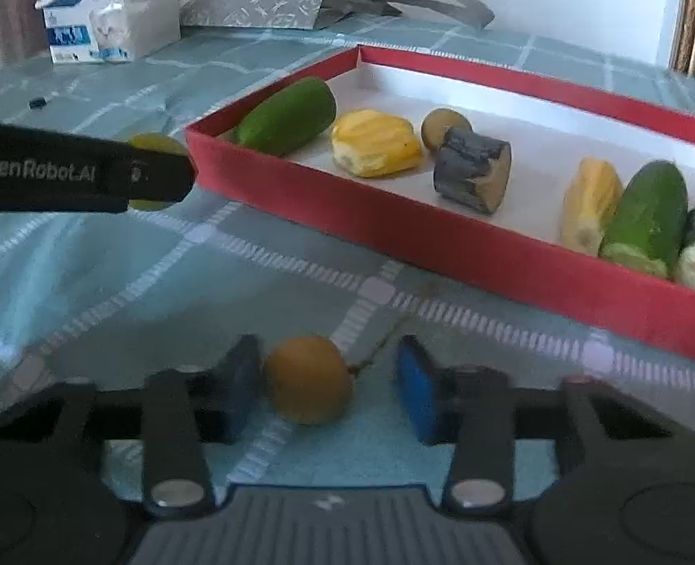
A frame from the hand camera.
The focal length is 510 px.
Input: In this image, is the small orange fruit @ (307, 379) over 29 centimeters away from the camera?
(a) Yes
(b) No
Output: (b)
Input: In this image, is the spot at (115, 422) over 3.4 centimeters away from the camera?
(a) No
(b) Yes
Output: (b)
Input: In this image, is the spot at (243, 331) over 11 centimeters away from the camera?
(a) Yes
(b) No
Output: (a)
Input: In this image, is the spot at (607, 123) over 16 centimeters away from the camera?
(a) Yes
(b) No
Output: (a)
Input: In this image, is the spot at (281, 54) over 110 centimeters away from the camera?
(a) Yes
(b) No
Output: (b)
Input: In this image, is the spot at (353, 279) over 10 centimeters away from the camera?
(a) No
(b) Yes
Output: (b)
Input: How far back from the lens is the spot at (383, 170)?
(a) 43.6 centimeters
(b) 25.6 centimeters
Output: (b)
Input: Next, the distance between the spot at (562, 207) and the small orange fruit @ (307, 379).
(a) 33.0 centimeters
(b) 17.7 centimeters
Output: (b)
